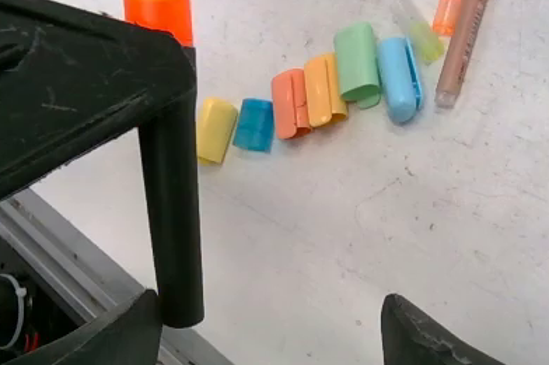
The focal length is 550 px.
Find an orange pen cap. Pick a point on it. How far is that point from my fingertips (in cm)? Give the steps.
Where the fingertips would meet: at (269, 308), depth: about 14.9 cm
Orange pen cap: at (287, 86), depth: about 32.6 cm
Forward = object depth - fingertip depth = 32.6 - 14.9 = 17.7 cm
Right of the fingertips: about 0.3 cm
Down from the fingertips: about -11.3 cm
Distance = sqrt(forward^2 + right^2 + down^2) = sqrt(17.7^2 + 0.3^2 + (-11.3)^2) = 21.0 cm
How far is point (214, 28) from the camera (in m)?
0.392
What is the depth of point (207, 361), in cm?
37.3
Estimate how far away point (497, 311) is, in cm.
26.3
